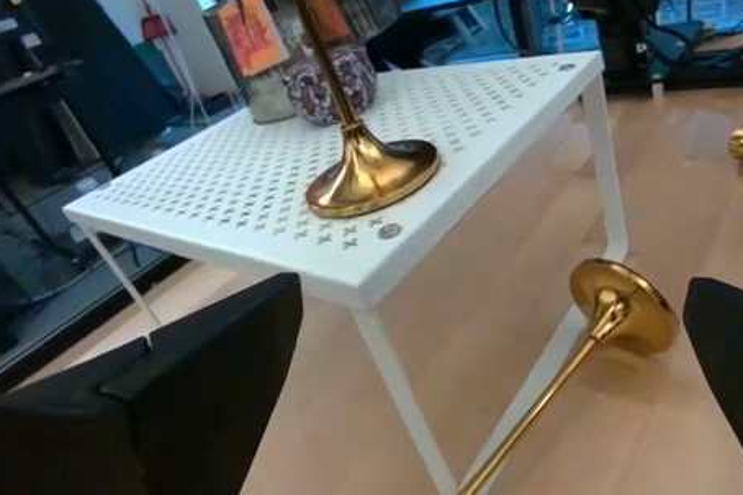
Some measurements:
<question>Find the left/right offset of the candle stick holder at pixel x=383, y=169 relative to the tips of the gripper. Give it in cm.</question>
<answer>Roughly 3.7 centimeters to the left for the candle stick holder at pixel x=383, y=169.</answer>
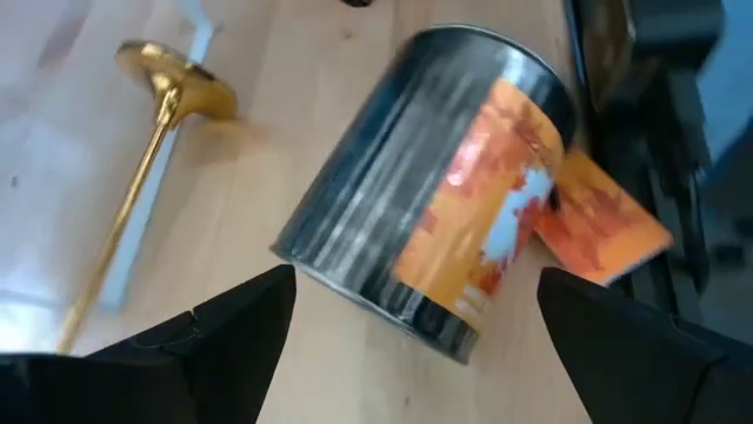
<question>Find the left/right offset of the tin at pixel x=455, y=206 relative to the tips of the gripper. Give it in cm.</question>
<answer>Roughly 1.1 centimeters to the right for the tin at pixel x=455, y=206.</answer>
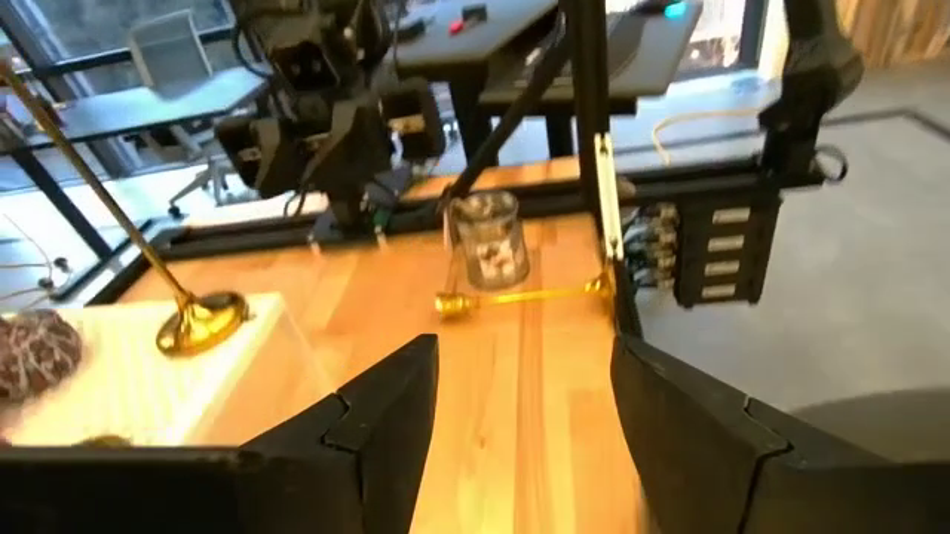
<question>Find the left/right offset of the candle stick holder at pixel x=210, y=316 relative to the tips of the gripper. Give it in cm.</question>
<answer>Roughly 20.8 centimeters to the left for the candle stick holder at pixel x=210, y=316.</answer>
